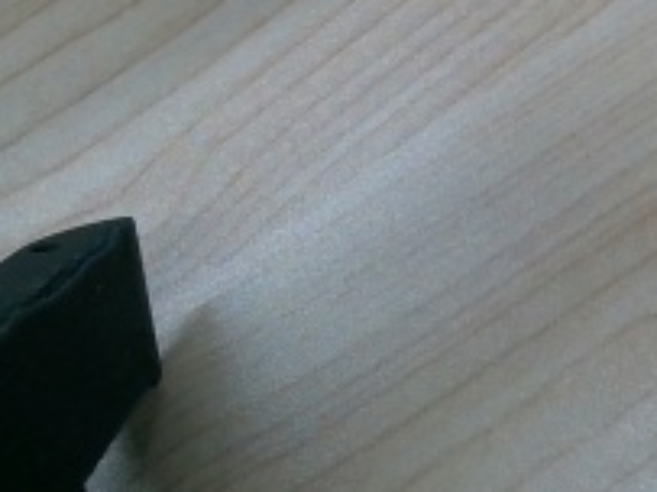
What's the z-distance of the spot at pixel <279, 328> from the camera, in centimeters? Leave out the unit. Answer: 10.2
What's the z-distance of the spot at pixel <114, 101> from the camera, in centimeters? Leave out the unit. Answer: 12.1
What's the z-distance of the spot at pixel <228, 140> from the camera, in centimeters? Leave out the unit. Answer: 11.5
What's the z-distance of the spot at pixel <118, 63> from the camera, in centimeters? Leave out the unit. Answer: 12.4
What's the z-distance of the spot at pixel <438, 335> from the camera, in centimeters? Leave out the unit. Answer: 9.7
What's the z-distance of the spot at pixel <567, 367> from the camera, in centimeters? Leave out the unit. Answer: 9.2
